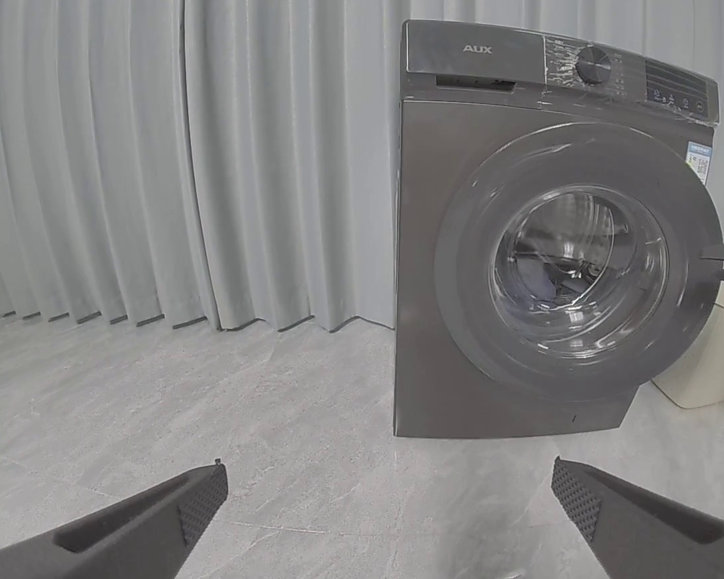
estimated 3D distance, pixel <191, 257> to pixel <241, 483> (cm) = 83.1
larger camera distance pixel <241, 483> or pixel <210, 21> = pixel <210, 21>
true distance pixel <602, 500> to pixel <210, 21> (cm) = 127.3
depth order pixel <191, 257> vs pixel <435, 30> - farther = pixel <191, 257>
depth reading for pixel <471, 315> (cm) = 59.3
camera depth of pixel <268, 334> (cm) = 124.0
